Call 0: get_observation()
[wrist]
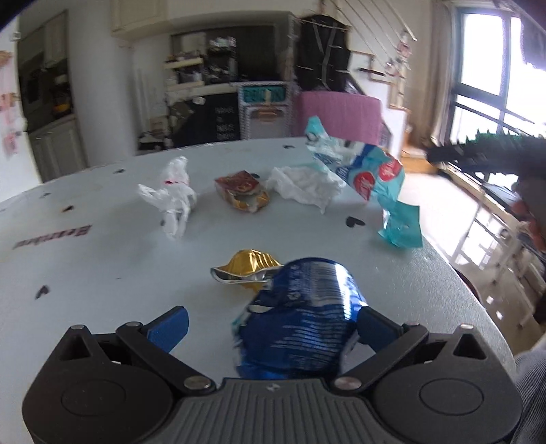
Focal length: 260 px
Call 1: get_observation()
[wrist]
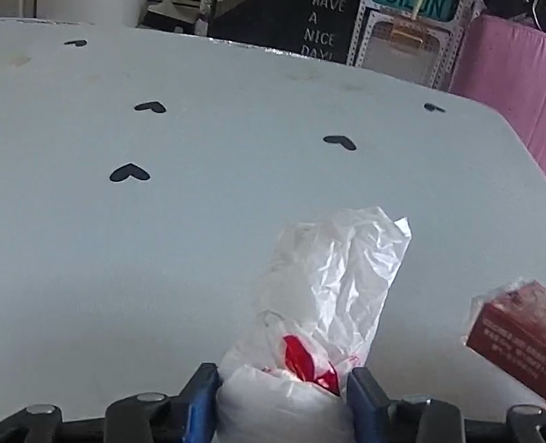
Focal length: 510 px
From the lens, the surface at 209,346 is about twenty centimetres away.
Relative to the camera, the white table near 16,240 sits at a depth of twenty-four centimetres.
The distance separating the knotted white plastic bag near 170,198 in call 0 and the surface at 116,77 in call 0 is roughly two hundred eight centimetres.
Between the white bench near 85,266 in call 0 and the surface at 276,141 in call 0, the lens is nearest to the white bench near 85,266 in call 0.
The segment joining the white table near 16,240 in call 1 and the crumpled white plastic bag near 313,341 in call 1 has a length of eighteen centimetres.
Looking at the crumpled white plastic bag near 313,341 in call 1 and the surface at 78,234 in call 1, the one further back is the surface at 78,234 in call 1.
